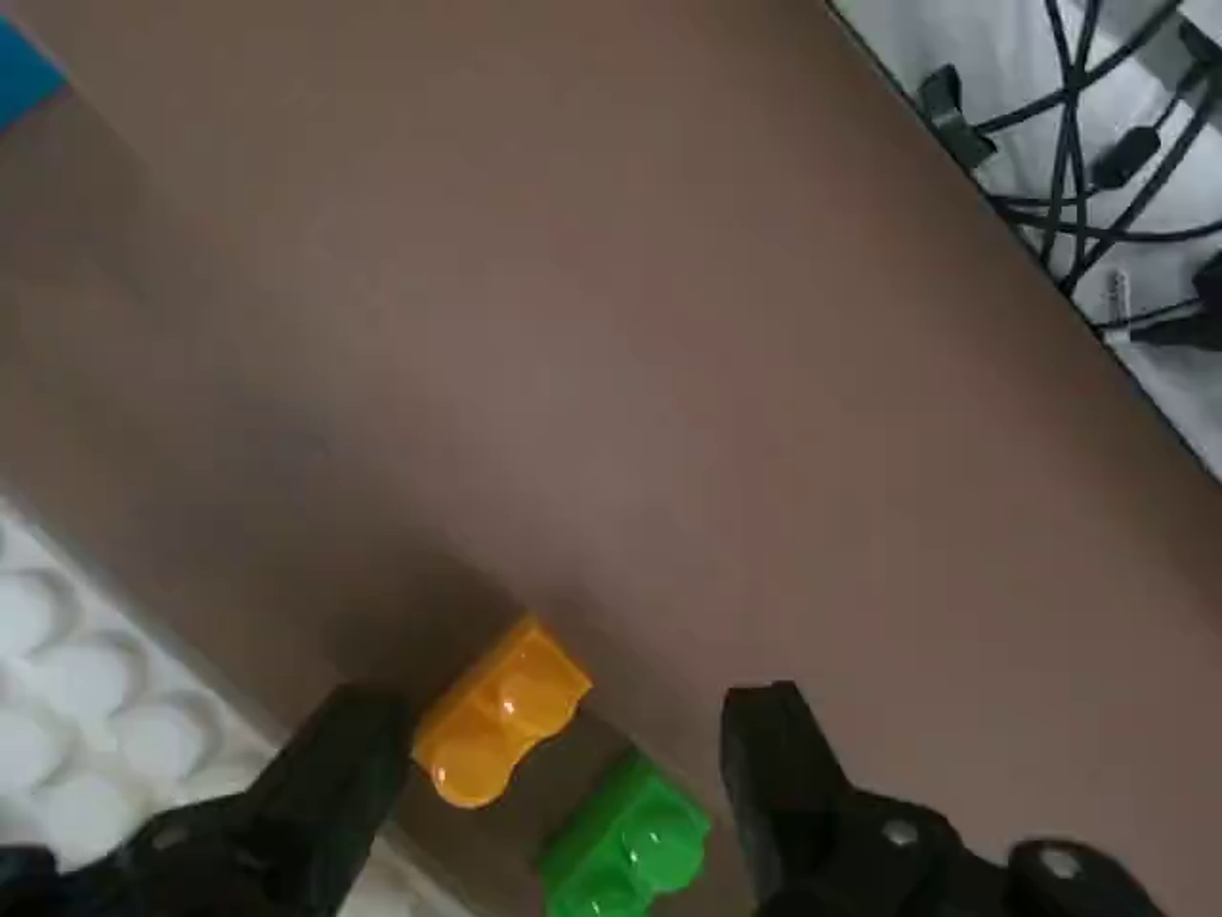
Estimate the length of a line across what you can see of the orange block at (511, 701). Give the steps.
Actual size ≈ 6.0 cm
Edge pixels: (435, 784), (560, 650)
Apparent size = √((560 − 435)² + (784 − 650)²) = 183 px
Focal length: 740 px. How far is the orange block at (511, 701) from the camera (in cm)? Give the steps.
Distance from the camera = focal length × actual size ÷ apparent size = 740 × 6.0 ÷ 183 = 24.3 cm
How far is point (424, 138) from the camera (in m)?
0.298
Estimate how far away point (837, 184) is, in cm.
32.9
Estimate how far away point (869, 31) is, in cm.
32.4
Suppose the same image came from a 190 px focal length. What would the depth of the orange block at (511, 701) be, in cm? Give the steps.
Distance from the camera = focal length × actual size ÷ apparent size = 190 × 6.0 ÷ 183 = 6.2 cm
